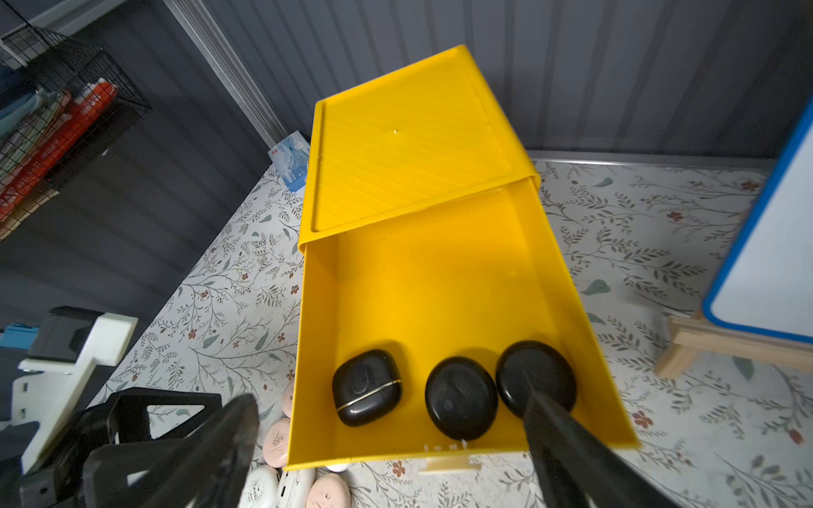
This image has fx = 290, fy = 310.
| width (the black case at x=368, y=388) (cm) | 5.1 |
| the black case at x=368, y=388 depth from viewpoint (cm) | 20.7 |
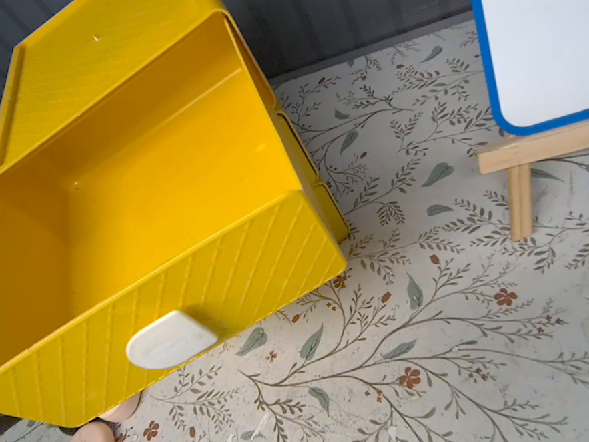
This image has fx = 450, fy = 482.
| width (the small white tab handle) (cm) | 3.9 |
| the small white tab handle depth from viewpoint (cm) | 21.4 |
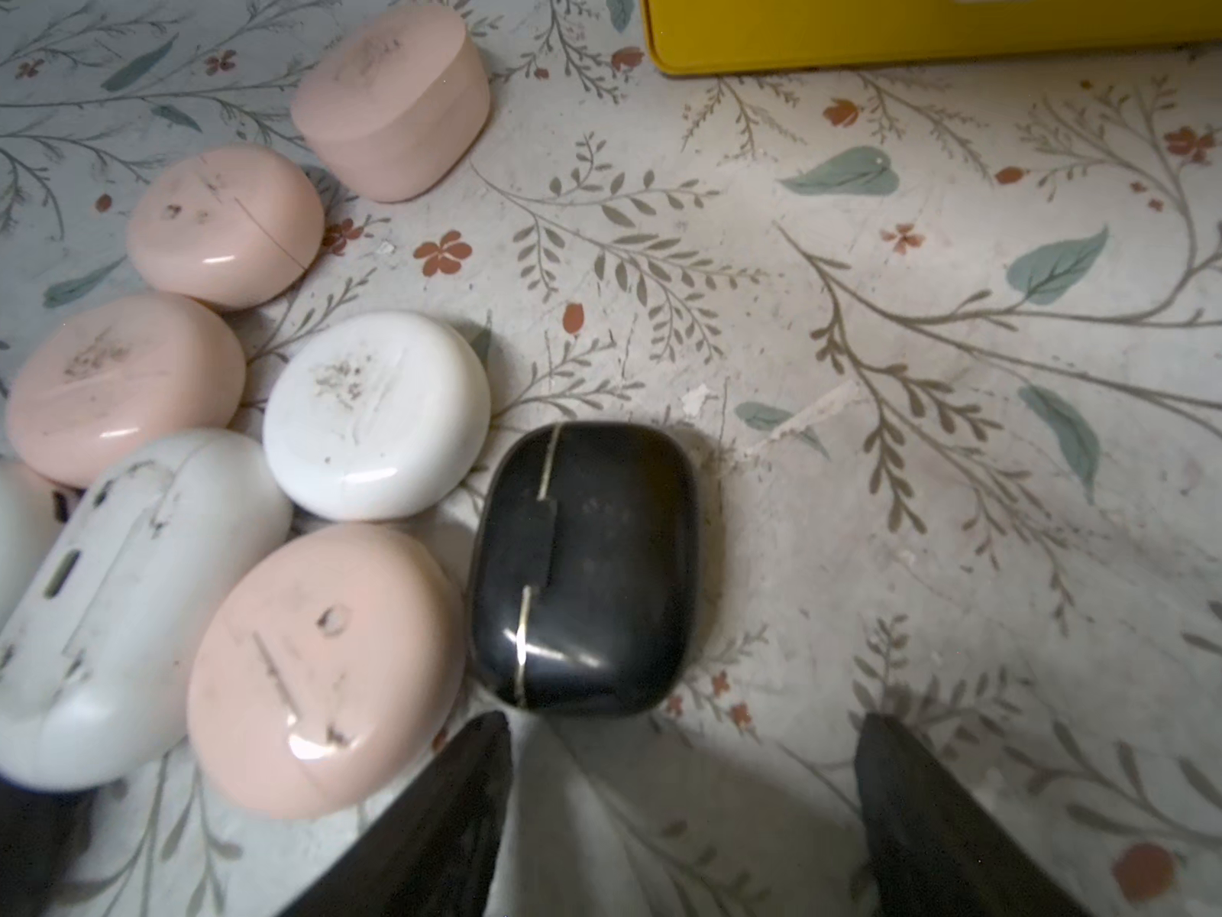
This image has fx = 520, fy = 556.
| width (the pink case at x=392, y=103) (cm) | 5.5 |
| the pink case at x=392, y=103 depth from viewpoint (cm) | 14.4 |
